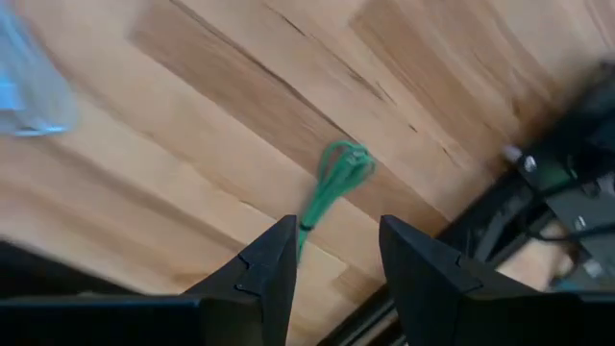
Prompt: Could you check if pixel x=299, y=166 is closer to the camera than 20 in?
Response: Yep.

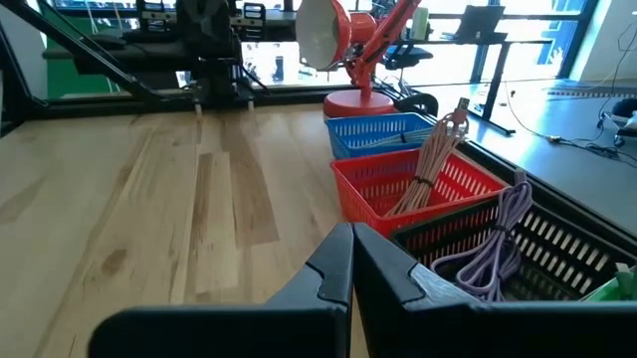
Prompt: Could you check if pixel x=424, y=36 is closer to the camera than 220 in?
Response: Yep.

